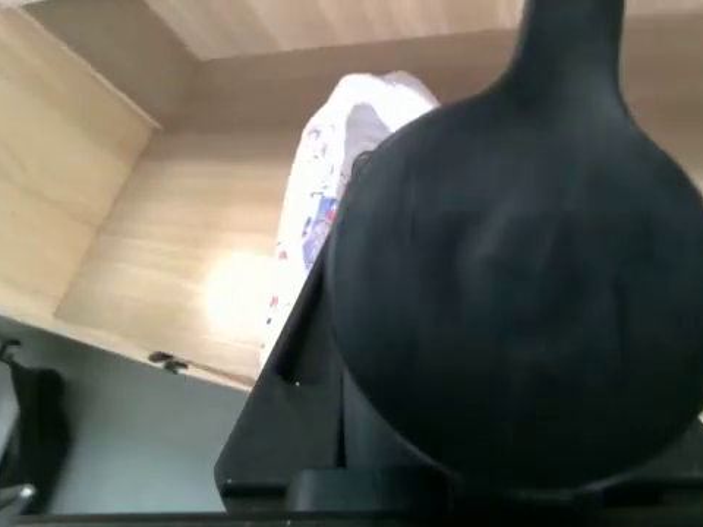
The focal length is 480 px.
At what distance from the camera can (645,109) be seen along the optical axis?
406mm

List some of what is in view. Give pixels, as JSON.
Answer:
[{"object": "black rounded form", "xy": [527, 278]}]

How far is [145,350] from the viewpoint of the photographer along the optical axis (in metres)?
0.544

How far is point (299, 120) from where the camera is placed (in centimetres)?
58.9

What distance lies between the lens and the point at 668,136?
1.268 ft
